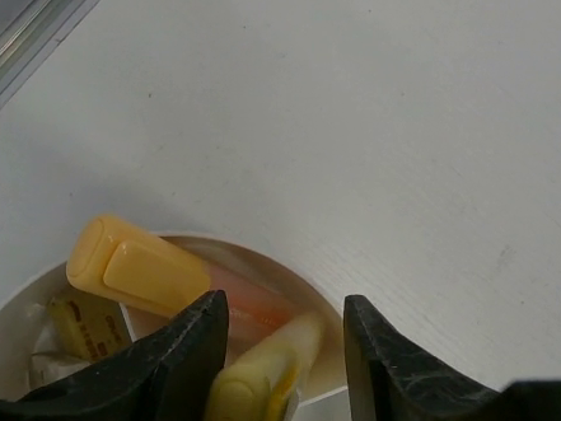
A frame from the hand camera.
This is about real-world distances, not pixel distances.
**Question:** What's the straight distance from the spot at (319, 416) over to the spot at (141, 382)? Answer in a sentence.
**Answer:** The distance of the spot at (319, 416) from the spot at (141, 382) is about 20.3 cm.

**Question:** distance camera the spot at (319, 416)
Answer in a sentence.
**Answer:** The spot at (319, 416) lies at roughly 26.3 cm from the camera.

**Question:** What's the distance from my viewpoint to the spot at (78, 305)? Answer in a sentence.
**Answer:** The distance from the camera to the spot at (78, 305) is 18.1 cm.

